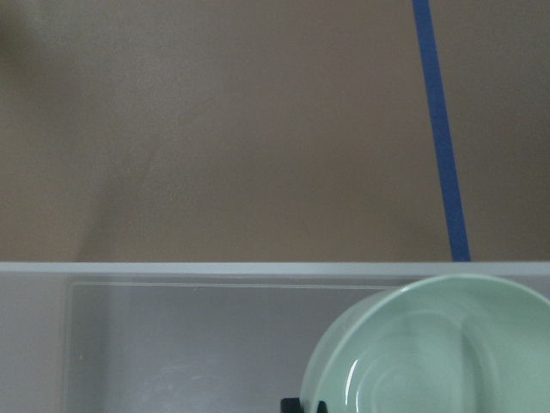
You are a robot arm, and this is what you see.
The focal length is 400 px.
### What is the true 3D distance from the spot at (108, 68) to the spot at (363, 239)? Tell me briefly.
Best guess: 23.1 cm.

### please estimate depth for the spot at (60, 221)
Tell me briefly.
Looks like 30.2 cm.

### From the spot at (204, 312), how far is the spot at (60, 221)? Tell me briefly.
My estimate is 13.5 cm.

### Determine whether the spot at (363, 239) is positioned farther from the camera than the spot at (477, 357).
yes

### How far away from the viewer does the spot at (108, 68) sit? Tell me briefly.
It's about 30.9 cm away.

